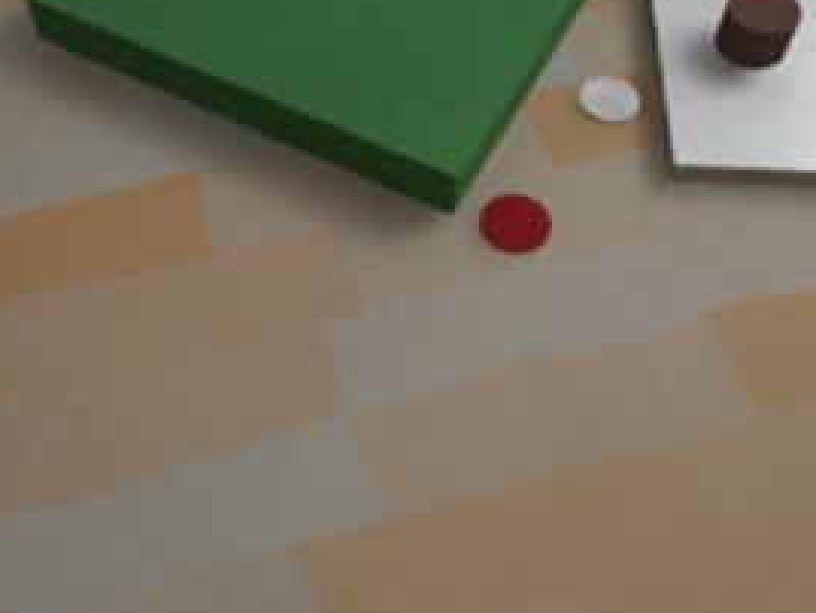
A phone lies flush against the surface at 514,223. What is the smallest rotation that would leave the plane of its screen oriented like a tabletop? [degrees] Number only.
0
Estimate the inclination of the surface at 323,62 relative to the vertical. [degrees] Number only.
90
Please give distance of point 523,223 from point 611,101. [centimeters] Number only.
6.7
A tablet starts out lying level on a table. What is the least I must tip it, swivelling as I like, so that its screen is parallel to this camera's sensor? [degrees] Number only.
32
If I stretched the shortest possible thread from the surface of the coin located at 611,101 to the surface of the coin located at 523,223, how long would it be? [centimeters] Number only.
4.5
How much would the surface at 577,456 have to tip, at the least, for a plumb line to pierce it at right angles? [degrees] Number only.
0
